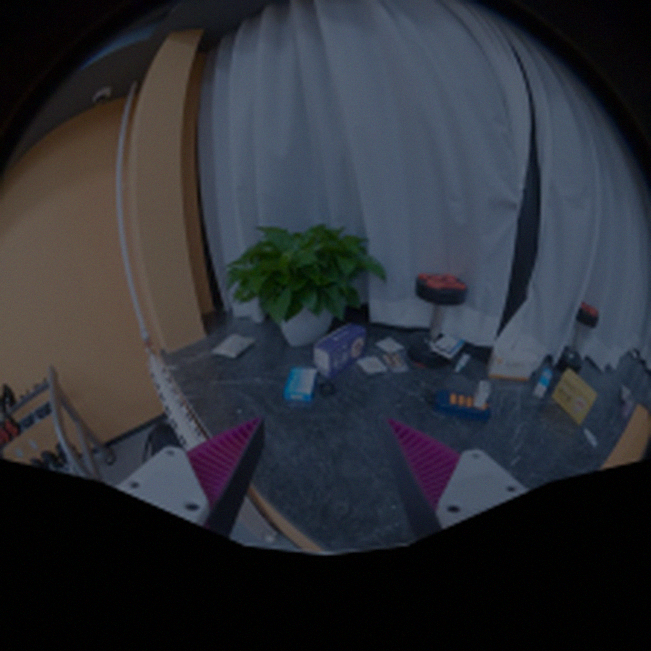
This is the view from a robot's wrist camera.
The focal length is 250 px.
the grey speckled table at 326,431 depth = 564 mm
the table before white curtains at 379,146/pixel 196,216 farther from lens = pixel 196,216
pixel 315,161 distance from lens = 723 mm
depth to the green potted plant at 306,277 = 673 mm
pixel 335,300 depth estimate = 736 mm
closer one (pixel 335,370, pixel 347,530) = pixel 347,530
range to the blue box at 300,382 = 684 mm
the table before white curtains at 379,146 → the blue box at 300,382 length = 685 mm
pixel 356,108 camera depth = 487 mm
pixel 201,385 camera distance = 708 mm
